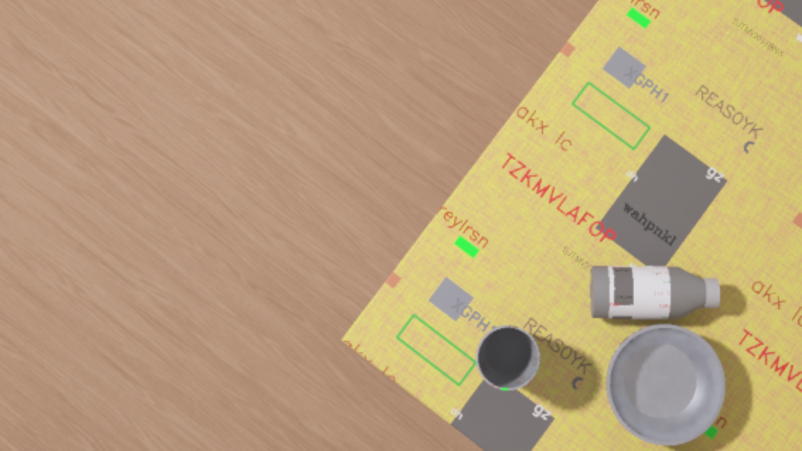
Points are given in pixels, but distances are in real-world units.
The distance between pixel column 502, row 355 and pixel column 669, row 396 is 17 cm.
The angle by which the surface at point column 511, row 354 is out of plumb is 90 deg.
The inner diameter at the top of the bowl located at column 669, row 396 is 11 cm.
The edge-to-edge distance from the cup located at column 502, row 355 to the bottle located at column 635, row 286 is 6 cm.
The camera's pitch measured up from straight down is 6 deg.
